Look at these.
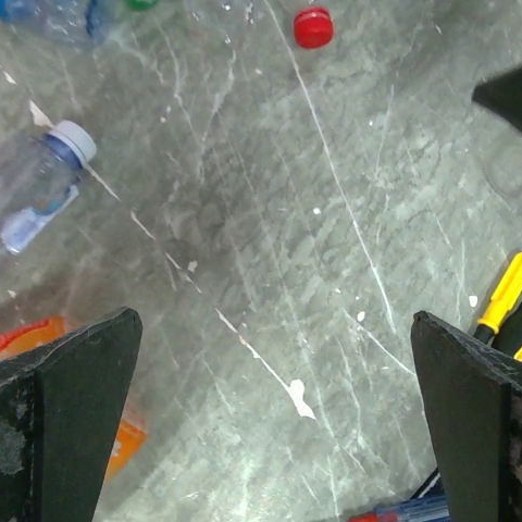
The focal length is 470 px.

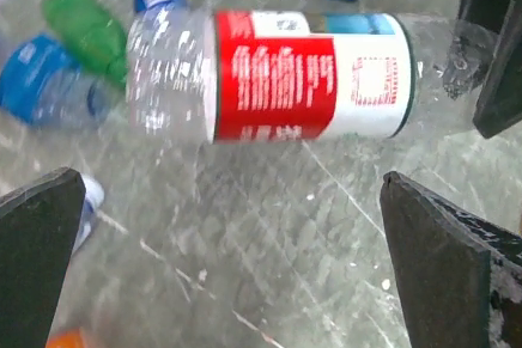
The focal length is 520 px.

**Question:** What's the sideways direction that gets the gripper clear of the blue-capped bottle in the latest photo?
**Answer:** Right

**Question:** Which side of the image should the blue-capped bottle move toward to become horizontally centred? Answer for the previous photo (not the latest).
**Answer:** Right

